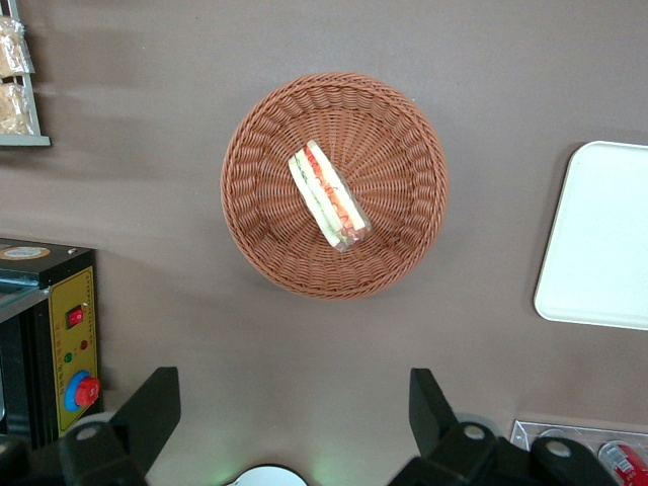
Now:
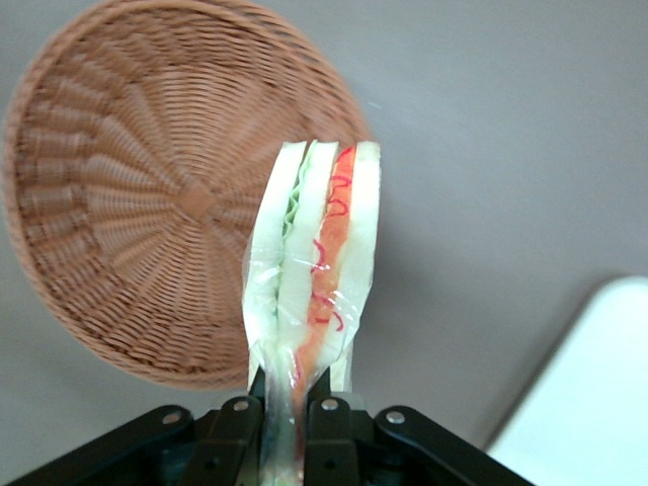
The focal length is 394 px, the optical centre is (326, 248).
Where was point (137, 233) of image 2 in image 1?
[299, 222]
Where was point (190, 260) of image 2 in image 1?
hidden
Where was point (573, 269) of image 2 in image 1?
[554, 150]
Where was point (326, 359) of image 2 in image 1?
moved
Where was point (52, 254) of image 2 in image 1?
[261, 250]
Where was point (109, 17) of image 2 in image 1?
[268, 106]
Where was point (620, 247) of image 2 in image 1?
[574, 128]
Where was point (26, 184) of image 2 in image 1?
[238, 215]
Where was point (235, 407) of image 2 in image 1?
on the gripper
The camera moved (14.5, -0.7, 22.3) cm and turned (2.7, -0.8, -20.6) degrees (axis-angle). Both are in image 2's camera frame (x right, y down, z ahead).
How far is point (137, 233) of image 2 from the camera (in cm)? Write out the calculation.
Match in image 1: (299, 222)
Lens distortion: small
With the camera's turn undone = (299, 222) rotated by (-2.7, 0.8, 20.6) degrees = (312, 233)
Parallax in x = 312 - 137 = 175 px
Pixels from centre = 312 - 326 = -14 px
Depth = (focal length × move right - pixels from centre × move ahead) / parallax = (394 × 14.5 - (-14) × 22.3) / 175 = (5713 - (-312.2)) / 175 = 6025.2 / 175 = 34.4 cm
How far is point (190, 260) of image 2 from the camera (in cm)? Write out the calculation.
Match in image 1: hidden, so can't triangulate
Estimated depth ≈ 34.1 cm
